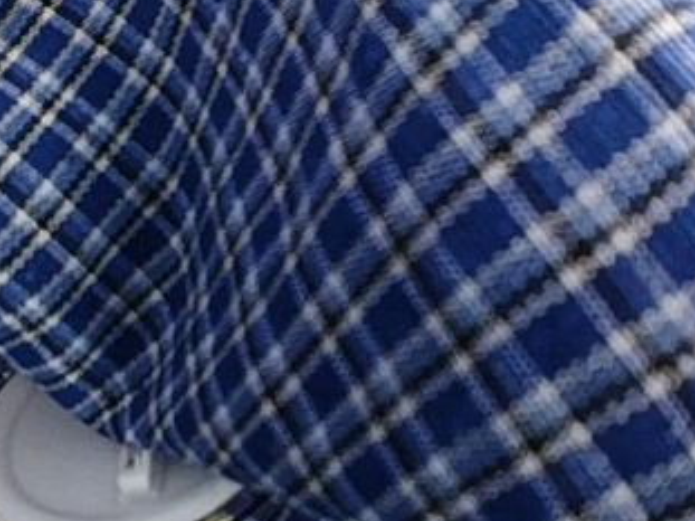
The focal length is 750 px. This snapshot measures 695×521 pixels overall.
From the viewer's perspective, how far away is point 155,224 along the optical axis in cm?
8.4

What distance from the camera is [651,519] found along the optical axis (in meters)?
0.038

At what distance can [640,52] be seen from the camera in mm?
38

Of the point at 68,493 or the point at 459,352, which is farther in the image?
the point at 68,493

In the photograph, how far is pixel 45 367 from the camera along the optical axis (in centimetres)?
8.6

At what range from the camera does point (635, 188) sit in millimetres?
38

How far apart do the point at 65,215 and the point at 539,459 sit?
0.193 ft

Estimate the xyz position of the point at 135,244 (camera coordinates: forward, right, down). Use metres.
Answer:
(0.084, -0.024, -0.002)

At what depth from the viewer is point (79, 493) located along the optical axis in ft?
0.286

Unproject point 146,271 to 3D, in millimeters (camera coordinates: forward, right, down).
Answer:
(85, -23, 1)

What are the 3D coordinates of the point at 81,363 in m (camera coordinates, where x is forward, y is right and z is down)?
(0.087, -0.032, 0.012)

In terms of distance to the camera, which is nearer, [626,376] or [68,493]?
[626,376]

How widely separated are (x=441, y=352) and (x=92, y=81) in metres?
0.052

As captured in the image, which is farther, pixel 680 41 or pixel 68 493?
pixel 68 493

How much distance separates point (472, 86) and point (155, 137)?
0.155 feet

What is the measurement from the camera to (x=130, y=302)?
0.281ft

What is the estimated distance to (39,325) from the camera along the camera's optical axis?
82mm

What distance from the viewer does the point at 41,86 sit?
0.075 metres

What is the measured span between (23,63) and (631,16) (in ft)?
0.202
